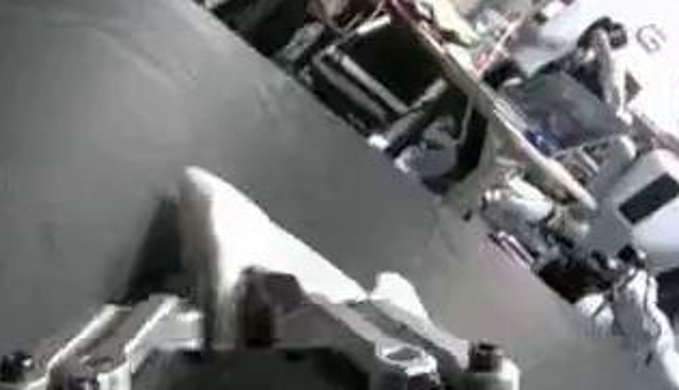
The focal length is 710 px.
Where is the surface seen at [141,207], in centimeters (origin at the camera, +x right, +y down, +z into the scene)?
(-7.9, 0.6, 27.7)

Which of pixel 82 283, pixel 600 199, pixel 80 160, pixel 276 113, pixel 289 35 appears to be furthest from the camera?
pixel 600 199

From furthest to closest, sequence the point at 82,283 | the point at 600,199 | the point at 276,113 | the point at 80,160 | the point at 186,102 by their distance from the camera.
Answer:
1. the point at 600,199
2. the point at 276,113
3. the point at 186,102
4. the point at 80,160
5. the point at 82,283

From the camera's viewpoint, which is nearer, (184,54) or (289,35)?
(184,54)

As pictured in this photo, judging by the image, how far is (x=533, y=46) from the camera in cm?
306.5

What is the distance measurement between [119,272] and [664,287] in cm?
203.1

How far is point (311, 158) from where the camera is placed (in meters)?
0.473

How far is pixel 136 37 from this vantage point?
0.394 m

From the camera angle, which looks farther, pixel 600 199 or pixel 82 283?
pixel 600 199

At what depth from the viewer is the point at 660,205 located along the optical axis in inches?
81.93

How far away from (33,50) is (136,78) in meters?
0.069

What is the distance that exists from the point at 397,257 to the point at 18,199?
274mm

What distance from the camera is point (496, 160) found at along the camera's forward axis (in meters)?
1.860

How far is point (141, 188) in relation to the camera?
28.7 centimetres

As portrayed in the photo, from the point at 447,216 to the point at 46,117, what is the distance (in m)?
0.407

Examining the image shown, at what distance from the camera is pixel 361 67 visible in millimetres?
4078

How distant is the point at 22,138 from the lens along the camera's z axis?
247mm

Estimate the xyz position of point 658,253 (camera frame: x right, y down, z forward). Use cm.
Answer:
(80.9, 14.1, 207.7)

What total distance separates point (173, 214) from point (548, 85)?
206.0cm

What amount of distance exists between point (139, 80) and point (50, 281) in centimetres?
17.0

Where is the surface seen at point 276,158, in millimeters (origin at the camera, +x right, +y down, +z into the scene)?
(-38, -22, 426)

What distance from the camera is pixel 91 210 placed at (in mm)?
251

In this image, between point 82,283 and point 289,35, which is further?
point 289,35
